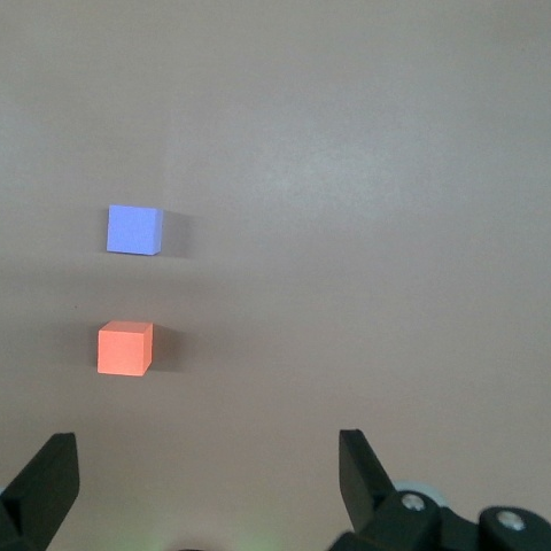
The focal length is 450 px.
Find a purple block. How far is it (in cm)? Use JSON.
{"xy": [136, 229], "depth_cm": 57.0}
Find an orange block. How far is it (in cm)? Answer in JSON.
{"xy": [123, 348], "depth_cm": 59.9}
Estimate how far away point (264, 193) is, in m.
0.62
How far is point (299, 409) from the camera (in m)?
0.67
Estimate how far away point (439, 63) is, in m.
0.59
